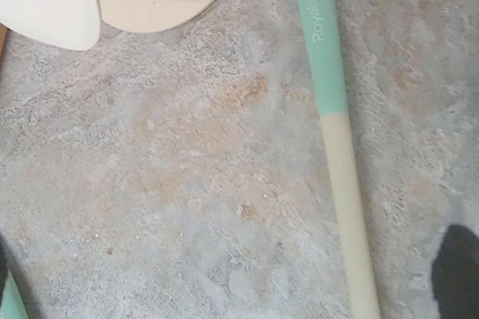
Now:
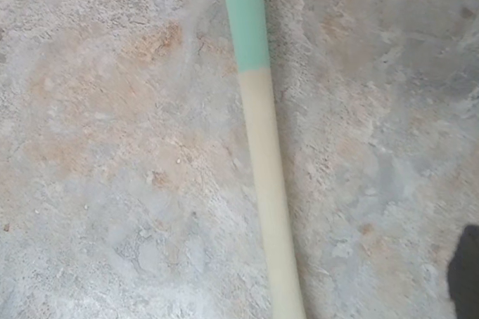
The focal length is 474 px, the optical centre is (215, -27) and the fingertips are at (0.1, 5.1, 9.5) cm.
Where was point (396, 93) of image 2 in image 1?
[463, 140]
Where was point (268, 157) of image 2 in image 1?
[348, 193]
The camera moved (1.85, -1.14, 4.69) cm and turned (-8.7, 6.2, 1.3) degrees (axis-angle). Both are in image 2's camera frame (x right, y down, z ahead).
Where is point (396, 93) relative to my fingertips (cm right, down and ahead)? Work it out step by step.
In image 1: (463, 140)
Lens distortion: small, but non-square pixels can throw off triangulation
Depth: about 20.5 cm
Right of the camera: about 7.8 cm
Down from the camera: about 4.9 cm
From the fingertips = (right, down, depth) - fingertips = (7.8, 4.9, 20.5) - (0.1, 5.1, 9.5) = (7.7, -0.2, 11.0) cm
Between the fingers? no
